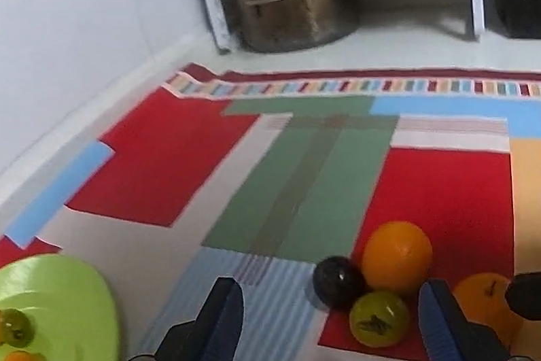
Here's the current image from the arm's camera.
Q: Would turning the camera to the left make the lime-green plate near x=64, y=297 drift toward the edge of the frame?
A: No
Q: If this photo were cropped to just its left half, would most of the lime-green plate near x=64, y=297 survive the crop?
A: Yes
